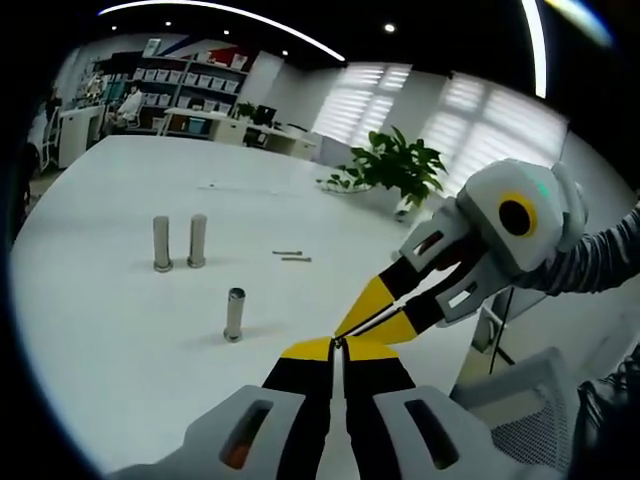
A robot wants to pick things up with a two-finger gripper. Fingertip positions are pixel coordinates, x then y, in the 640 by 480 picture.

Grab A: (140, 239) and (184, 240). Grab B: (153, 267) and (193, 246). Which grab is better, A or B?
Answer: A

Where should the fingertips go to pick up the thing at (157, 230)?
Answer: [[143, 244], [179, 241]]

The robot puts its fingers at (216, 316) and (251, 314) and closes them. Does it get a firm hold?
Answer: Yes

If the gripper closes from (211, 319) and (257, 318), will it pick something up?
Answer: Yes

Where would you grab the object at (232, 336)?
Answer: [[226, 291], [241, 341]]

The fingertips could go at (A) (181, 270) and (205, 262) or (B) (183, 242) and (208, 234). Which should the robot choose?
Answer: B

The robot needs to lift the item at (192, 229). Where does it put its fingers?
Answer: [[183, 250], [208, 229]]

